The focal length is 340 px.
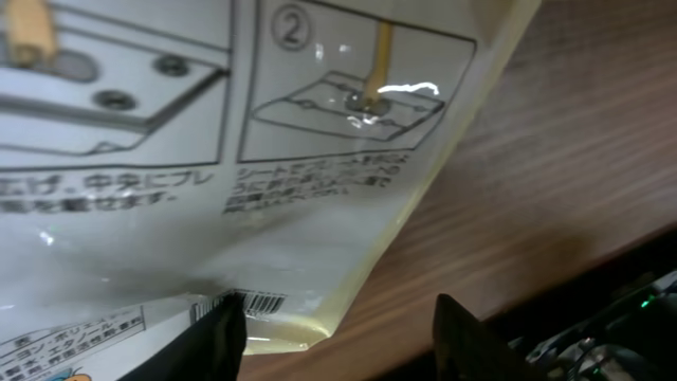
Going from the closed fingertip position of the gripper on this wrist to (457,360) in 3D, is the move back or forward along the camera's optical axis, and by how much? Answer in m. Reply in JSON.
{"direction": "back", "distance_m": 0.018}

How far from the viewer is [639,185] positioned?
190 mm

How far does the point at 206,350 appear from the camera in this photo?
70 millimetres

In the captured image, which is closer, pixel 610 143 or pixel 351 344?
pixel 610 143

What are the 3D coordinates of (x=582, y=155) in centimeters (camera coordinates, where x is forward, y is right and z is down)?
(14.0, 10.1, -1.5)

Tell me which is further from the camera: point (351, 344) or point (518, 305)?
point (518, 305)

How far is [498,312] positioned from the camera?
9.71 inches

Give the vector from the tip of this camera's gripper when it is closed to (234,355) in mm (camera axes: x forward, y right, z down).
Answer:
(-8, -26, 8)

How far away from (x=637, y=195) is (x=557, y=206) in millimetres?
77

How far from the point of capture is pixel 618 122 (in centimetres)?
13.4

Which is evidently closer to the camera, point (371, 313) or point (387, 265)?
point (387, 265)

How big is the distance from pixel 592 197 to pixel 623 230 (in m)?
0.092

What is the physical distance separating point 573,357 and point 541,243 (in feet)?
0.550

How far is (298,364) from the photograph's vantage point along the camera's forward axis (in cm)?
16.9

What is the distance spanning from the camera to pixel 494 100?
98 mm

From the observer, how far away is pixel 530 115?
0.109 meters

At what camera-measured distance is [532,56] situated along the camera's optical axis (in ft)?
0.302

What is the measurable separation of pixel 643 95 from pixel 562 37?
66 mm

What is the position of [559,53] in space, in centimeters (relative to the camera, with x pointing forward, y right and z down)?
(9.5, 6.2, -3.9)

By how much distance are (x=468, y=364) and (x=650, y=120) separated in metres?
0.143

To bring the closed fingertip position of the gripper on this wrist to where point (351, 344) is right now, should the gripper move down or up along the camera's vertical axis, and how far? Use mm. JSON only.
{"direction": "down", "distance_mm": 46}

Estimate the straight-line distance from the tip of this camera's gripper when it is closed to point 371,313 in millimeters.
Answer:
73

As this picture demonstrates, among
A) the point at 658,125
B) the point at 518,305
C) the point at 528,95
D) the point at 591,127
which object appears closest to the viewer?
the point at 528,95

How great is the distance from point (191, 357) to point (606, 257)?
0.311m

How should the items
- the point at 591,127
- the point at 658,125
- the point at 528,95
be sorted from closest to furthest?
the point at 528,95
the point at 591,127
the point at 658,125

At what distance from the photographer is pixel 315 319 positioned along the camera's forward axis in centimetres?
13.0

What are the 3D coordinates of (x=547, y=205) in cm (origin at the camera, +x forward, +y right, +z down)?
(15.9, 9.8, 0.7)
